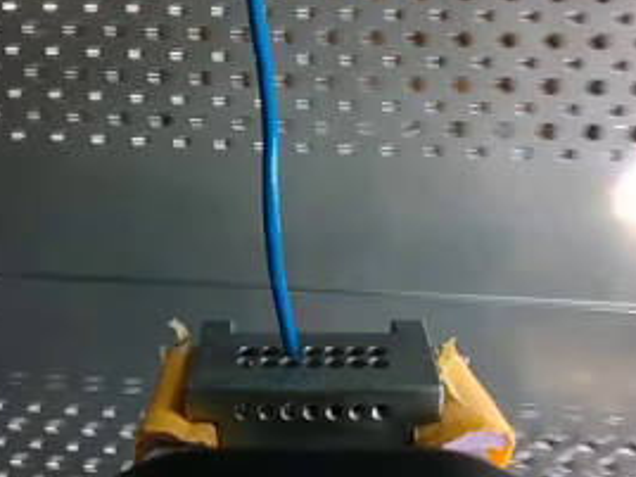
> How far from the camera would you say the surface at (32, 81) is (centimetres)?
approximately 34.6 cm
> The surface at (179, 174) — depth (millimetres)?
approximately 347 mm
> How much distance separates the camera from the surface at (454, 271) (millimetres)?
approximately 345 mm
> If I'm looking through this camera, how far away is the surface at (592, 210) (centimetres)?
approximately 33.7 cm
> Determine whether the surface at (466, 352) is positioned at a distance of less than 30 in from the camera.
yes
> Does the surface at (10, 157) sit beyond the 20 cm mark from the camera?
yes
